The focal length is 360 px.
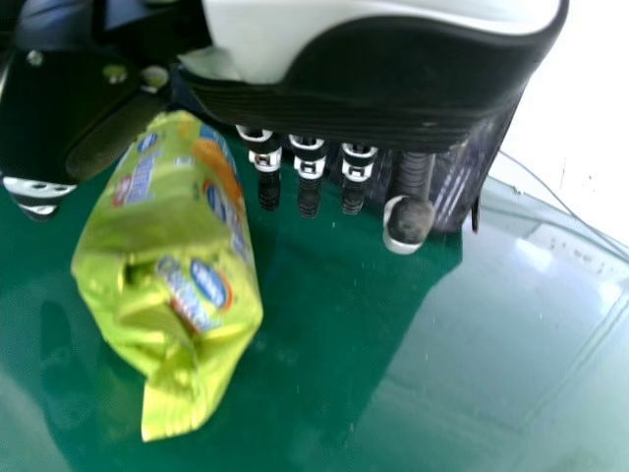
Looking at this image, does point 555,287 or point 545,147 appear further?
point 545,147

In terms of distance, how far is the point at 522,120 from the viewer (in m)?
0.567

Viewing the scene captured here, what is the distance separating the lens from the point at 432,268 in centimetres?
21.3

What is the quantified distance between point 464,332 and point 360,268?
0.064 meters

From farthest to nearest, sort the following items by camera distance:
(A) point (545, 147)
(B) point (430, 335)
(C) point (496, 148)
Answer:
(A) point (545, 147)
(C) point (496, 148)
(B) point (430, 335)

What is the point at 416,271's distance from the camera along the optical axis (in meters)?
0.204

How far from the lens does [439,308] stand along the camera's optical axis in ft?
0.589

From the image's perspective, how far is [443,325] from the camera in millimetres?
168

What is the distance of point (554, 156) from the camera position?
56.4cm

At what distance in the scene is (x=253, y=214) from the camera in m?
0.203

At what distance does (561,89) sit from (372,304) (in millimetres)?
573

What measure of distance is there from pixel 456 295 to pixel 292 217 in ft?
0.348

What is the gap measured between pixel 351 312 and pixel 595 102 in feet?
1.990

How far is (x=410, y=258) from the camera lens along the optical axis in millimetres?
216

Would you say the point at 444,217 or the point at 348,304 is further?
the point at 444,217

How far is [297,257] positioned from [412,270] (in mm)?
70

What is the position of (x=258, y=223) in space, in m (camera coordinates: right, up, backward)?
(-0.038, -0.006, -0.197)

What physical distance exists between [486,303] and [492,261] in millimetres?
65

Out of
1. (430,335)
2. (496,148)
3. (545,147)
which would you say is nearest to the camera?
(430,335)

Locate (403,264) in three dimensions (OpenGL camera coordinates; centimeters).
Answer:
(4.4, -3.0, -20.7)

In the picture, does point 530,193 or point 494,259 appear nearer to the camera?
point 494,259

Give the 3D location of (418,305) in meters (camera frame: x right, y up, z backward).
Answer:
(0.046, -0.047, -0.177)

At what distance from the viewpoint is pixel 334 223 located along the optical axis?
224 millimetres
